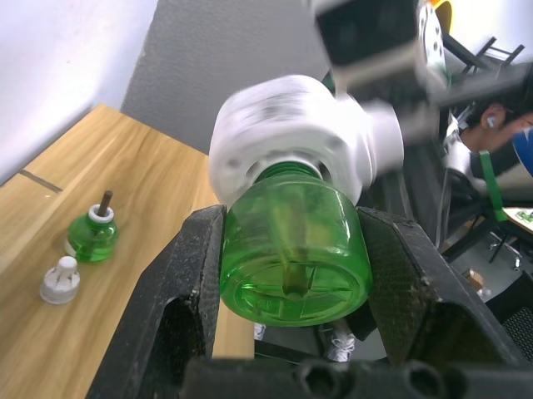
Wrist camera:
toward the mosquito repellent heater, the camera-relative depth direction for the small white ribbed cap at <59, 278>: closer
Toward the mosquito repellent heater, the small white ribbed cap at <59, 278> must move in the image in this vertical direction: up.
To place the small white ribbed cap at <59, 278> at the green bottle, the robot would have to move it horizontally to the right in the image.
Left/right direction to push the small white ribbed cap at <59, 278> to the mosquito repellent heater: right.
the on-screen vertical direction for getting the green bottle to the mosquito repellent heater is up
